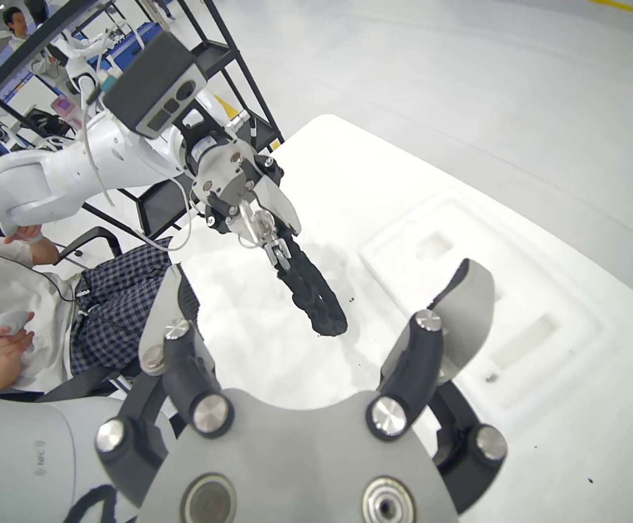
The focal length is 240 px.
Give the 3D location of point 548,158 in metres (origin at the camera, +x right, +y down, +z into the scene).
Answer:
(1.108, -0.431, 0.986)

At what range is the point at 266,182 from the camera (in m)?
0.204

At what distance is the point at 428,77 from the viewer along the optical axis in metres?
1.444

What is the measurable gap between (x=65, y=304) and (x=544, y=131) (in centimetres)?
204.9

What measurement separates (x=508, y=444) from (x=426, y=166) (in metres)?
0.480

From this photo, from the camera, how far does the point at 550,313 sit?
299 millimetres

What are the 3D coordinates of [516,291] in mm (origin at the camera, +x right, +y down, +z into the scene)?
(302, 57, 324)

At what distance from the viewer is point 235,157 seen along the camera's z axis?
22.9 centimetres

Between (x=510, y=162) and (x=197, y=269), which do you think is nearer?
(x=197, y=269)

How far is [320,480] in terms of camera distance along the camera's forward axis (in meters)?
0.046

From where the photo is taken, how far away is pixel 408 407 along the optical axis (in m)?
0.061

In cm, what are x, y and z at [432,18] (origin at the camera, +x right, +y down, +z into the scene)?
(100.5, -187.7, 171.7)

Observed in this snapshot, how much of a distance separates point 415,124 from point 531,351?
1.387 metres

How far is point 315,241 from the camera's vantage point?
0.500 meters

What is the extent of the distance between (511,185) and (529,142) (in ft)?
0.925

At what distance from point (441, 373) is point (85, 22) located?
5.138 metres

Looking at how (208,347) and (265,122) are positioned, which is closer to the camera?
(208,347)

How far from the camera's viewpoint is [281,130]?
171.1 cm

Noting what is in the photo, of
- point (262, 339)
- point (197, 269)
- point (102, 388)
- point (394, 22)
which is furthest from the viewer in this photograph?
point (394, 22)

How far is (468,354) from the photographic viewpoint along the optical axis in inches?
3.09

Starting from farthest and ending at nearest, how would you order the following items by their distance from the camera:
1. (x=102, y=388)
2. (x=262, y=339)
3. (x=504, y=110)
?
(x=504, y=110), (x=102, y=388), (x=262, y=339)

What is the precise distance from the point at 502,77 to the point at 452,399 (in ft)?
6.323

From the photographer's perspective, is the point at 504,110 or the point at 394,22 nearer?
the point at 504,110
